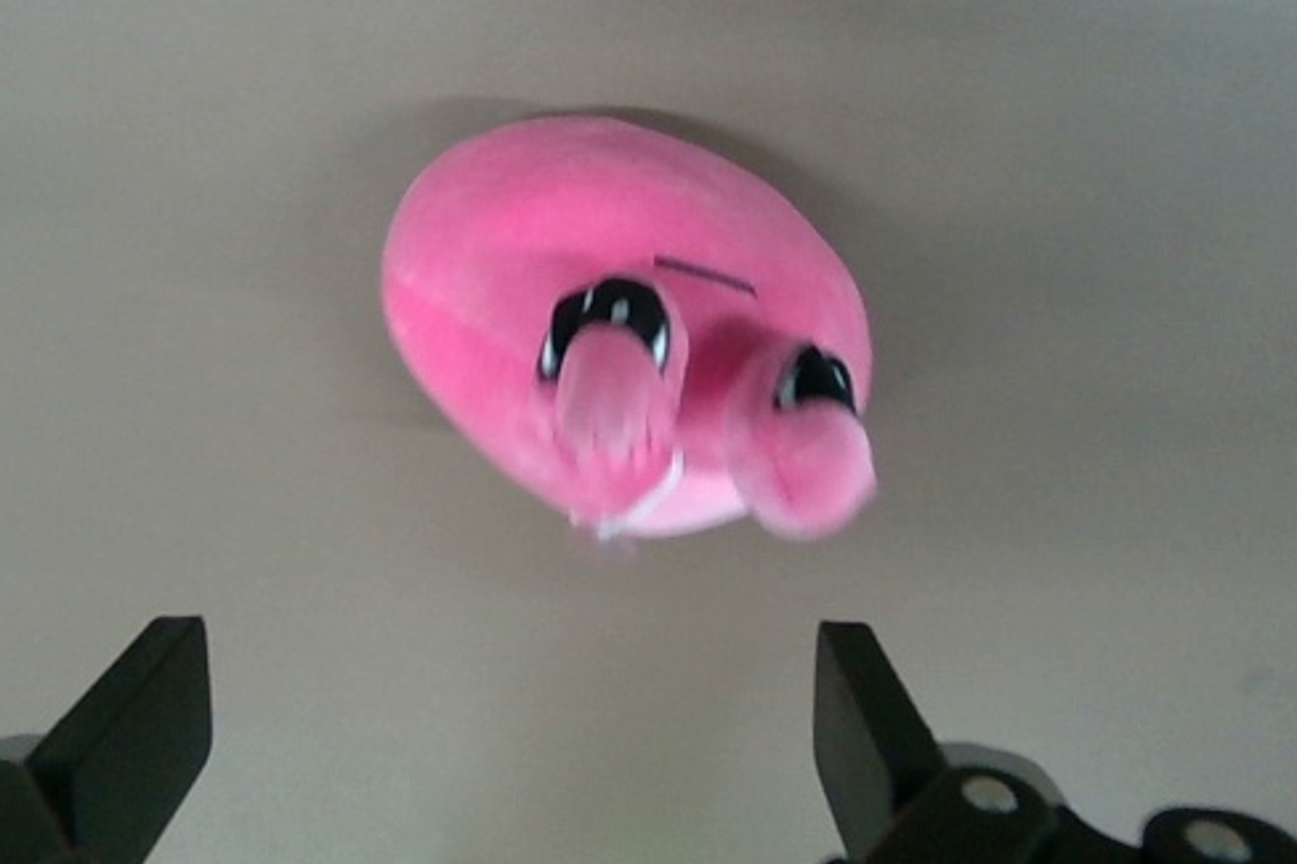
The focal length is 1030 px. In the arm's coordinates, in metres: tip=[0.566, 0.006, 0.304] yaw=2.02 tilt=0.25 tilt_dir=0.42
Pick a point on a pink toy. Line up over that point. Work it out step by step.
Pink toy: at (612, 307)
Spot straight below the gripper: (545, 325)
Offset right in the image ≈ 0.020 m
Offset up in the image ≈ 0.008 m
Image right, in the arm's axes = (cos(yaw), sin(yaw)) = (cos(2.02), sin(2.02)) = (-0.434, 0.901)
Image up, in the arm's axes = (-sin(yaw), cos(yaw)) = (-0.901, -0.434)
Move = offset right × image right + offset up × image up = 0.020 × (-0.434, 0.901) + 0.008 × (-0.901, -0.434) = (-0.016, 0.015) m
Target = tip + move = (0.566, 0.006) + (-0.016, 0.015) = (0.550, 0.021) m
Distance to move = √((-0.016)² + 0.015²) = 0.022 m
Lined up to begin with (within 0.02 m)? 0.022 ≥ 0.02, so no
